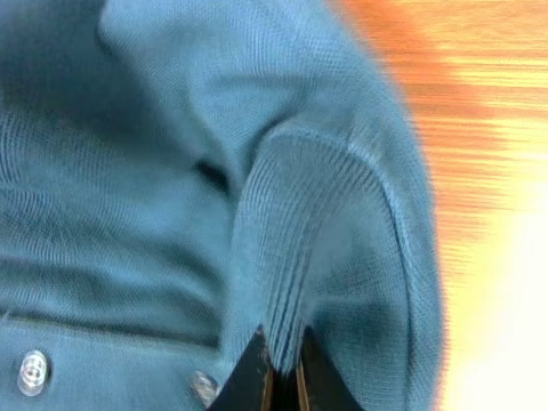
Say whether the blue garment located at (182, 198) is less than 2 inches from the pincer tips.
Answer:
No.
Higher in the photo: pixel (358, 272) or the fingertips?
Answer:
Pixel (358, 272).
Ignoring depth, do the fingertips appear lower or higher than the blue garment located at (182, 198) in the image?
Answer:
Lower.
